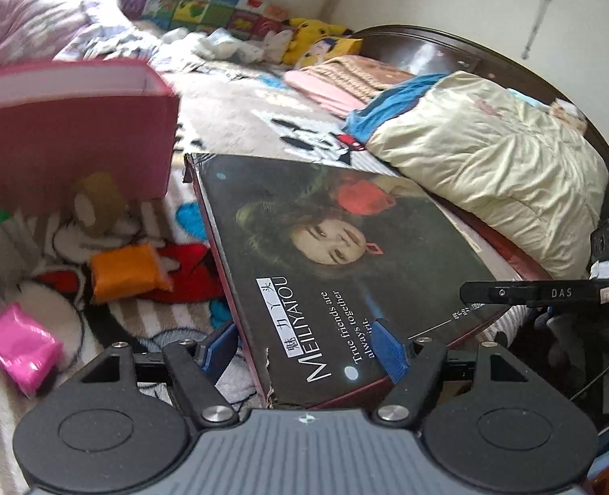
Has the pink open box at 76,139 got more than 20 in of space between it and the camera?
no
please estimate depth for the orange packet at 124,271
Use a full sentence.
The distance from the camera to the orange packet at 124,271 is 6.9 in.
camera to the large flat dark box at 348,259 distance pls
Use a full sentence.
The camera depth at the large flat dark box at 348,259 is 7.0 in.
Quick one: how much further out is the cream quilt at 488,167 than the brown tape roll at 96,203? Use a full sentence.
The cream quilt at 488,167 is more remote from the camera than the brown tape roll at 96,203 by 13.3 in.
